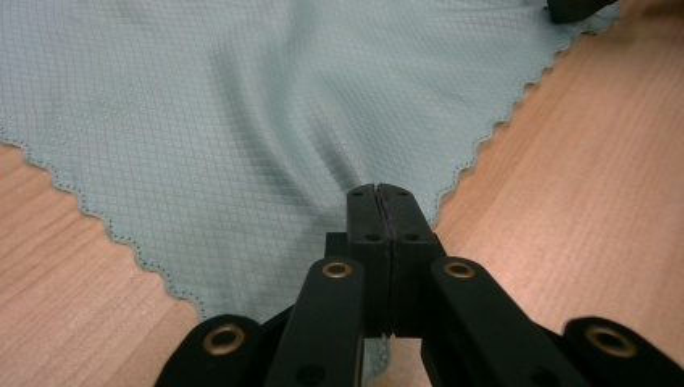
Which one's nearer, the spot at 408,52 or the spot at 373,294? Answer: The spot at 373,294.
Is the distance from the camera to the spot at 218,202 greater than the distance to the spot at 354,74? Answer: No.
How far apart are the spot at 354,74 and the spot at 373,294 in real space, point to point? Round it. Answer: 10 cm.
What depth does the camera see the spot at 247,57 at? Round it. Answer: 15 cm.
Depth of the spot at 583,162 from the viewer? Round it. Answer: 14 cm.
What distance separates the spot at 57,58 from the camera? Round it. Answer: 14 cm.
